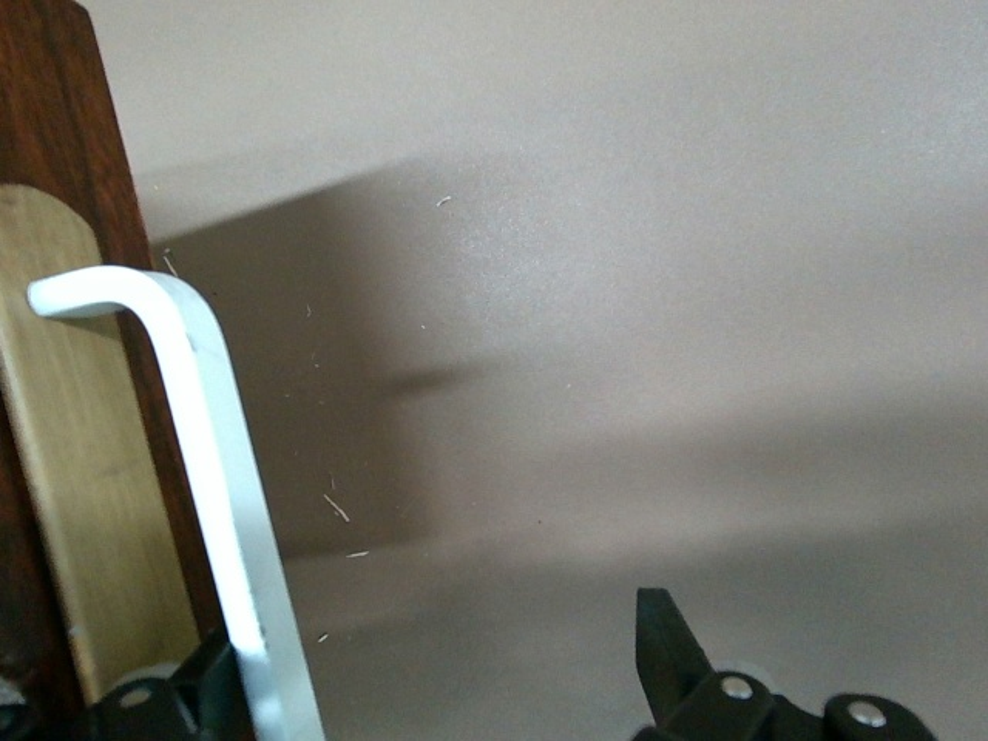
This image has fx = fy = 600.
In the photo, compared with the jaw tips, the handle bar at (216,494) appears higher.
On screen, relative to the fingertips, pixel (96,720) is lower.
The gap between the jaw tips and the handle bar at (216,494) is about 7.6 centimeters.
